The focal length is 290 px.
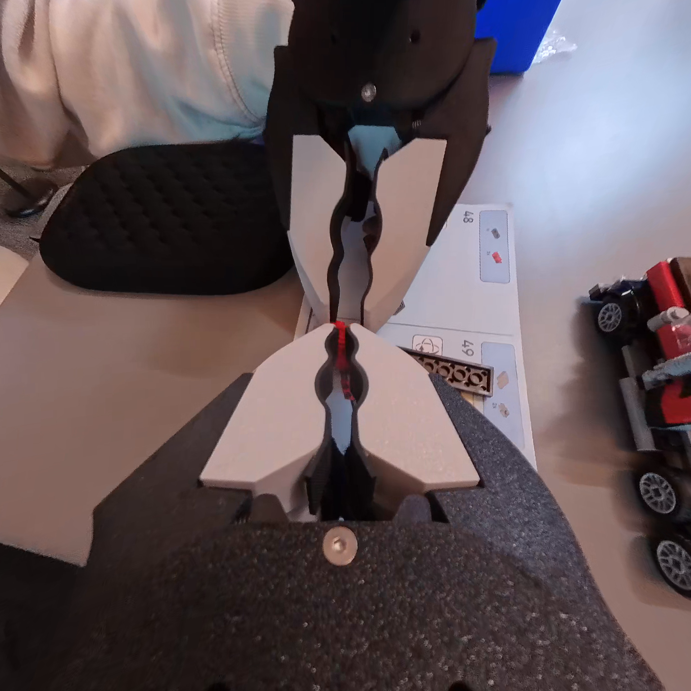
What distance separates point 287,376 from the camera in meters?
0.09

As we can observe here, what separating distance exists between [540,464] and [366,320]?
10.6 cm

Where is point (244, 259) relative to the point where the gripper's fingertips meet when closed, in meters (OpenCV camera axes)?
(-0.059, -0.044, 0.031)

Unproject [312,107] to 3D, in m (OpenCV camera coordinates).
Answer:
(-0.014, -0.103, 0.126)

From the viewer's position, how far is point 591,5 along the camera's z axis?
287mm

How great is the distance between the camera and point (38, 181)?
54.77 inches

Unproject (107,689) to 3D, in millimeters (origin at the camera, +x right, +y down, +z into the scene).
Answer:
(-30, 43, 36)

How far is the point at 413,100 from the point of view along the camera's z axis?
0.11 meters

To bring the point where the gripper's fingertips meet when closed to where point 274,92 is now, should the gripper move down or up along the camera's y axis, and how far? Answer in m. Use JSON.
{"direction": "up", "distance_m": 0.103}

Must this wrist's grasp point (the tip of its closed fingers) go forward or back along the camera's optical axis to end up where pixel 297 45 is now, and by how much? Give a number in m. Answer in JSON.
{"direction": "back", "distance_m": 0.028}

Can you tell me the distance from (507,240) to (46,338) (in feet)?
0.99

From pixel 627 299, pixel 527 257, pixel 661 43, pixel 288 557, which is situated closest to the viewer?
pixel 288 557

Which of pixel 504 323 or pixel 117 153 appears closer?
pixel 504 323

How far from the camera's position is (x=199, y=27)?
0.595 ft

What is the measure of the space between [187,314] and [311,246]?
0.323 ft

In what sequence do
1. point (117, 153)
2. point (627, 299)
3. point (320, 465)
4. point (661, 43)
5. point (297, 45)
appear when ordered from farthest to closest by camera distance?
point (661, 43), point (117, 153), point (627, 299), point (297, 45), point (320, 465)

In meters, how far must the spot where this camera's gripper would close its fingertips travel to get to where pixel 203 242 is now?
0.11

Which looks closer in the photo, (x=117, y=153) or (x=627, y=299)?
(x=627, y=299)

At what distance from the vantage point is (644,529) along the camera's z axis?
0.399 feet

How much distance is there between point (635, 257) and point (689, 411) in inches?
4.49

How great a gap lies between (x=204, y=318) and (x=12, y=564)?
139mm

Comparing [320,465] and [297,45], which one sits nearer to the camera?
[320,465]

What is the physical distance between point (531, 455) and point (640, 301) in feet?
0.29

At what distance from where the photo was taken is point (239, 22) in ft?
0.58

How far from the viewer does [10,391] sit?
17.3 centimetres

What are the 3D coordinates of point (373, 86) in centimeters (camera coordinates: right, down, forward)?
(1.1, -10.3, 11.5)

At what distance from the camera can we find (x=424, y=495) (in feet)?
0.21
